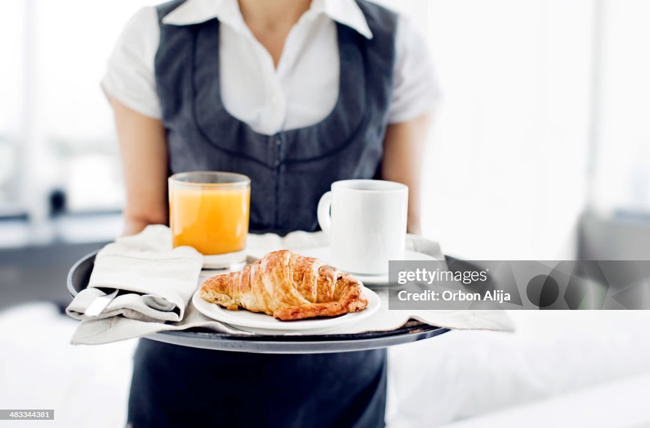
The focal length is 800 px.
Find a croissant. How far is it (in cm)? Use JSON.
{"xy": [287, 287], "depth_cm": 74.1}
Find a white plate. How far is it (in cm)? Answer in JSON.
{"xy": [277, 324], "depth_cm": 69.2}
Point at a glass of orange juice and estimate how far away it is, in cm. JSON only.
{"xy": [211, 215], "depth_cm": 89.5}
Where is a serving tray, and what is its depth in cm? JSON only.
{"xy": [270, 342], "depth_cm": 67.5}
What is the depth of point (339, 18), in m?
1.140
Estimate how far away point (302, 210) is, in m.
1.168
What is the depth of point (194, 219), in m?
0.899
